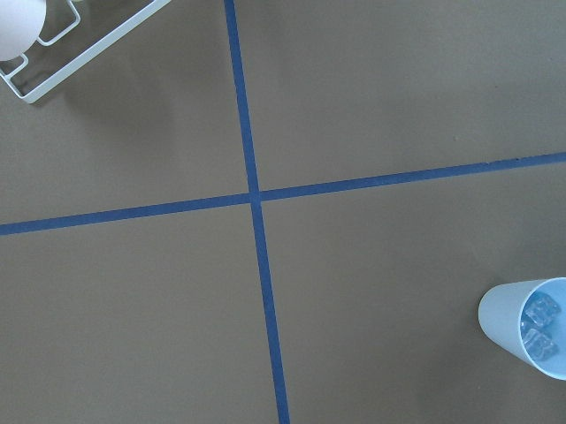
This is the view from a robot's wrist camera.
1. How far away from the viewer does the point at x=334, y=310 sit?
391 millimeters
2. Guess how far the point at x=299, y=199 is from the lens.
399 millimeters
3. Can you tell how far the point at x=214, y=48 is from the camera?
411 millimeters
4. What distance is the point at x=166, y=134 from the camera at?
401 millimeters
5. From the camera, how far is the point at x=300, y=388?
383 millimeters
